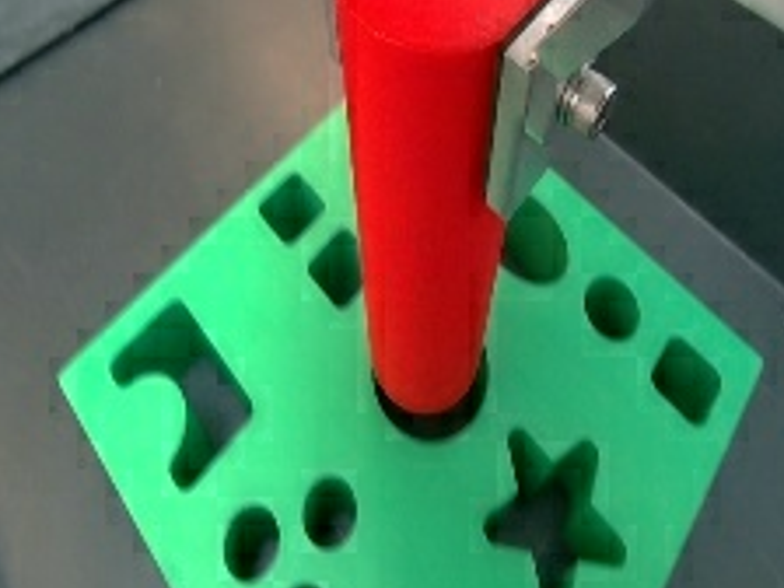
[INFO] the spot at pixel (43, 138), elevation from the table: 0 centimeters.
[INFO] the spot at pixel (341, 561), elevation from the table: 5 centimeters.
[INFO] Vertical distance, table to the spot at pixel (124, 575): 0 centimeters.
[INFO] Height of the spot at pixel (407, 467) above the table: 5 centimeters.
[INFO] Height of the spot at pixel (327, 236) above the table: 5 centimeters.
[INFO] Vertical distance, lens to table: 28 centimeters.
